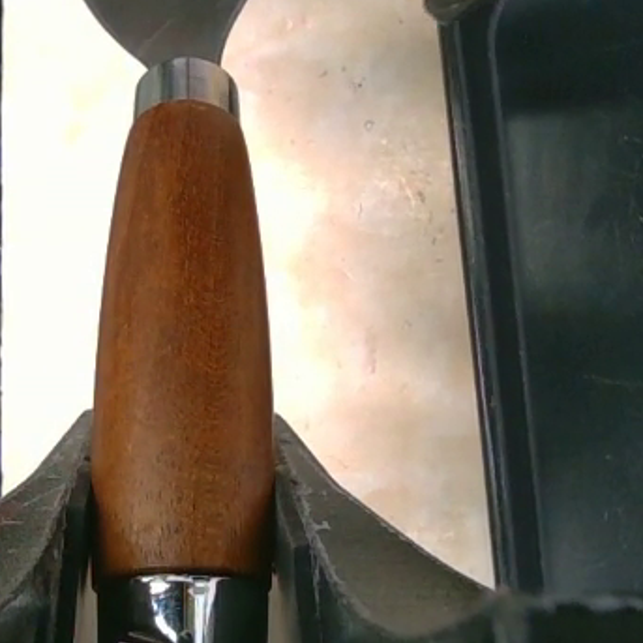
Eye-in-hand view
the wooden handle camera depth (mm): 104
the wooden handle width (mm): 24
